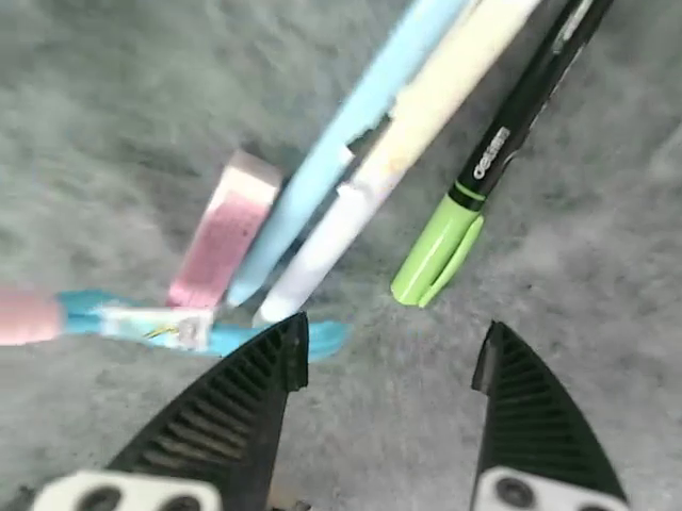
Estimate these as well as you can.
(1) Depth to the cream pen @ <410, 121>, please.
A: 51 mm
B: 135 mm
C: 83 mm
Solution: B: 135 mm
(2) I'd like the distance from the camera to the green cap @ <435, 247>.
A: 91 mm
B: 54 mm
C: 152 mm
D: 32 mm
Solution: C: 152 mm
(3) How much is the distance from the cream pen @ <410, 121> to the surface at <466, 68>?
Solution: 20 mm
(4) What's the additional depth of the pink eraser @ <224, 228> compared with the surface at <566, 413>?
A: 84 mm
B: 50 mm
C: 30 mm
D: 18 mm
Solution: B: 50 mm
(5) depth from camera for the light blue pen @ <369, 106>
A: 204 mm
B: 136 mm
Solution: B: 136 mm
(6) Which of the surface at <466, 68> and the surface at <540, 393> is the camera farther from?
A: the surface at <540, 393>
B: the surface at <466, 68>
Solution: B: the surface at <466, 68>
